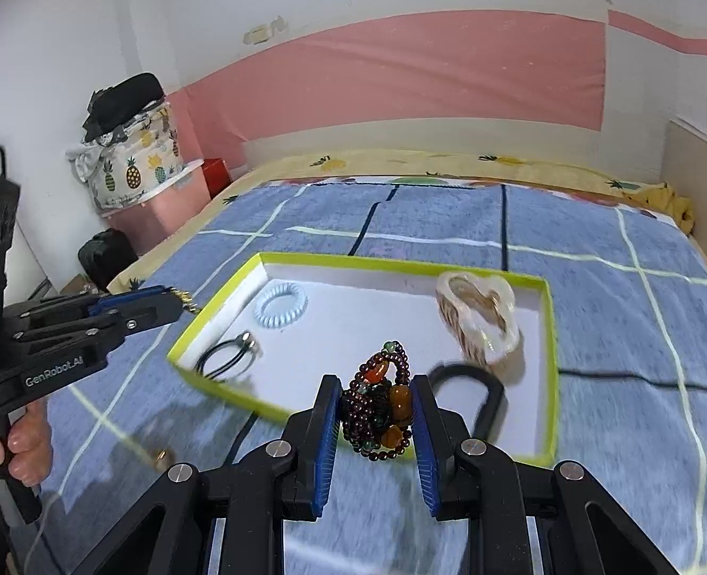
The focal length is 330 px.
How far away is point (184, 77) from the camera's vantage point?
1.452 meters

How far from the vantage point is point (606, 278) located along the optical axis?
25.7 centimetres

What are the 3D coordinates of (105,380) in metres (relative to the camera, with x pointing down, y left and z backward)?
(0.095, 0.270, -0.267)

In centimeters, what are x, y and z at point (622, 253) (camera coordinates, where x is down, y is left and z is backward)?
(-4.4, -30.7, -28.0)

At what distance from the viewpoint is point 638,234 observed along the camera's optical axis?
0.294 metres

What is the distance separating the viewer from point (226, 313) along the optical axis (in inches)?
11.59

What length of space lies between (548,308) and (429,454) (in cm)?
18.6

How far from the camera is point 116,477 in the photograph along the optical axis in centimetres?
18.0

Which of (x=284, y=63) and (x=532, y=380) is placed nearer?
(x=532, y=380)

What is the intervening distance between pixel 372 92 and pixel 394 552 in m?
1.447

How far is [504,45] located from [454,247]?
1101 mm

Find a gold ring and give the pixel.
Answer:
(161, 456)

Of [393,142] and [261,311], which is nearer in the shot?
[261,311]

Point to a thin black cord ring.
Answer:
(230, 356)

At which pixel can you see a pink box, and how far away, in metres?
(161, 202), 1.205 metres

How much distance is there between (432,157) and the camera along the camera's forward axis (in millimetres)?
1259

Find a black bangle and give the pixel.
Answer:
(473,388)

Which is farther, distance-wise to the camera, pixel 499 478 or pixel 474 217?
pixel 474 217

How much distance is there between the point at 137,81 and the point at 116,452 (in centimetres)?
150.5

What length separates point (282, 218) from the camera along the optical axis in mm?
455

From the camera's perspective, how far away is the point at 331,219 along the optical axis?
41.0 centimetres

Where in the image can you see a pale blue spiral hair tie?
(282, 306)
